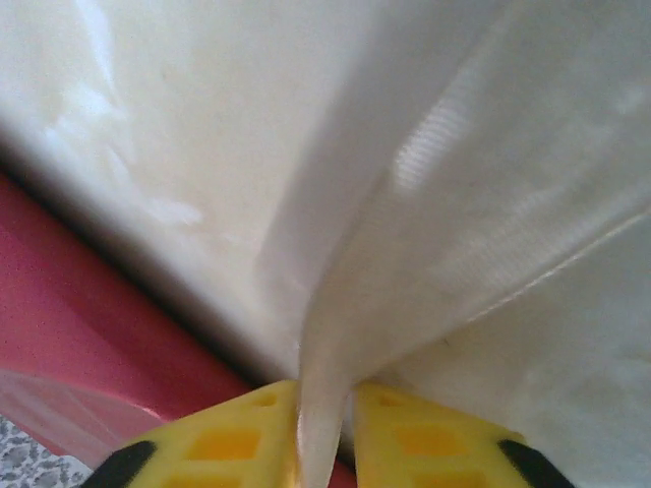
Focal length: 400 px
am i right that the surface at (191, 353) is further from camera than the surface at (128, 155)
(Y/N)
Y

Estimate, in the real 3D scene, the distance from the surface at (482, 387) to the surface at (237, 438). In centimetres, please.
5

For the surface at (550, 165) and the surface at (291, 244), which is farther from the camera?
surface at (291, 244)

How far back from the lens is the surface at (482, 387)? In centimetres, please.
7

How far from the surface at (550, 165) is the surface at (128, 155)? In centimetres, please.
8

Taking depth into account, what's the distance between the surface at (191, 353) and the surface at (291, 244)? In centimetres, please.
5

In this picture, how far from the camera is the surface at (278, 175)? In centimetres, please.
7

